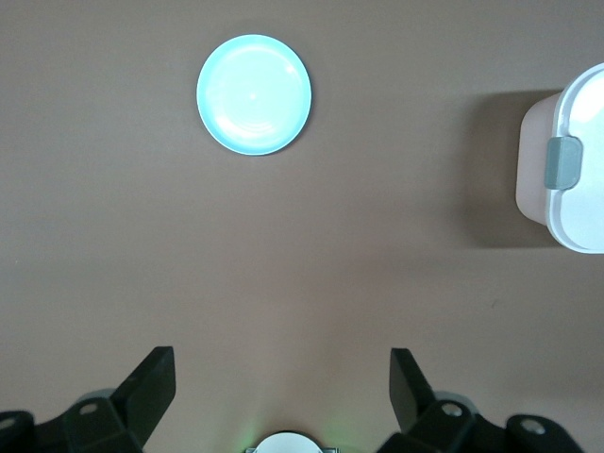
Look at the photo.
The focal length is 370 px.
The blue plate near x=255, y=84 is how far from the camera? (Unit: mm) 592
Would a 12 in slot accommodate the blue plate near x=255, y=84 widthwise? yes
